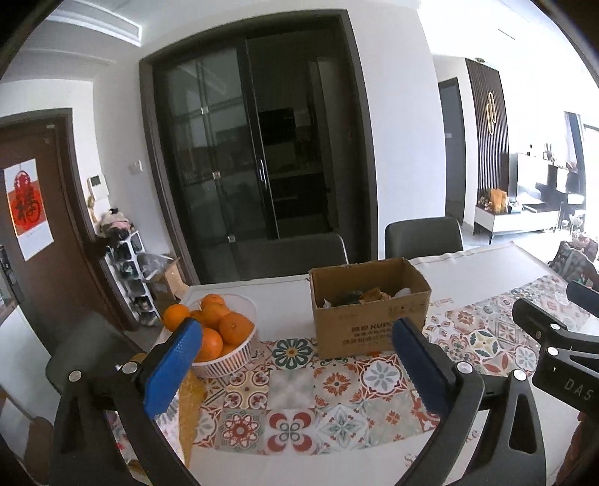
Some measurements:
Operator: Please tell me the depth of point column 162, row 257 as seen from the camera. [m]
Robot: around 1.55 meters
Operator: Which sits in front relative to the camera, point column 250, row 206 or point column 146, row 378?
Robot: point column 146, row 378
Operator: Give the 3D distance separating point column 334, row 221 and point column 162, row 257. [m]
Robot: around 1.39 meters
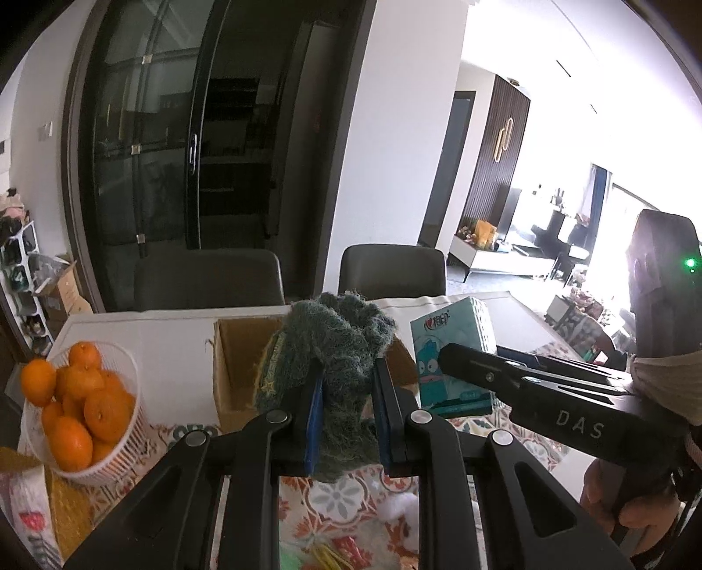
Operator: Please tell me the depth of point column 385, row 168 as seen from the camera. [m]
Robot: around 1.33 meters
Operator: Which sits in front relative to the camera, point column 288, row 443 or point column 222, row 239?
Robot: point column 288, row 443
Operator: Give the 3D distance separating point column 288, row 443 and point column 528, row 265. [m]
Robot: around 3.68 meters
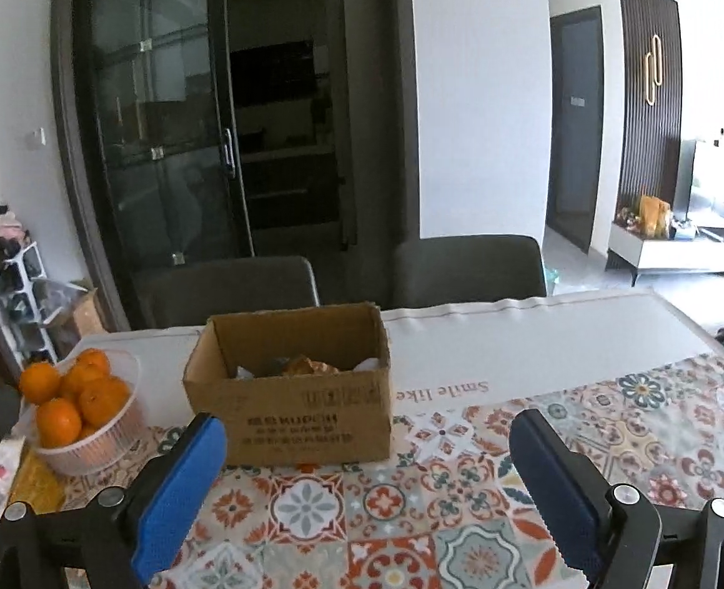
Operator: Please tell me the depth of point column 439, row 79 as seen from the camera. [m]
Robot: around 1.29 meters
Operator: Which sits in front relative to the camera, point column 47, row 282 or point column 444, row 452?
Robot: point column 444, row 452
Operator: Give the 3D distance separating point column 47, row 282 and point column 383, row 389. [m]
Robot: around 1.84 meters
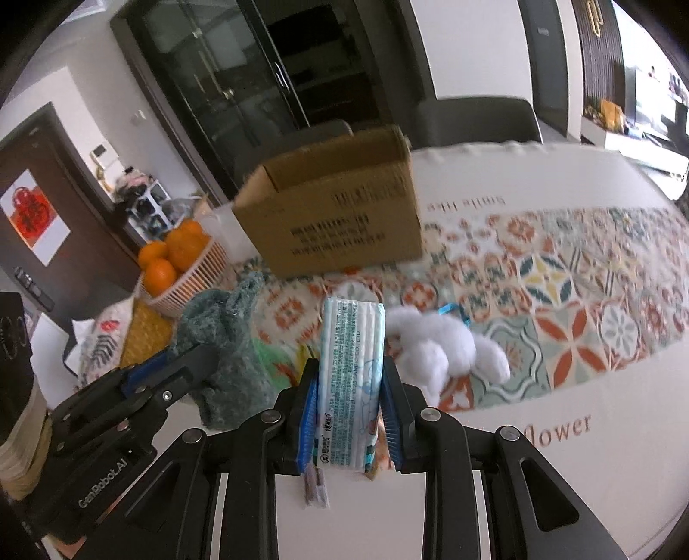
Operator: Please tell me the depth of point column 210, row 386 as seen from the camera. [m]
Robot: around 0.14 meters
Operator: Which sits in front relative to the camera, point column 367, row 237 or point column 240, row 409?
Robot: point column 240, row 409
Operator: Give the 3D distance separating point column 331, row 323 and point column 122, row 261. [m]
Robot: around 2.22 meters
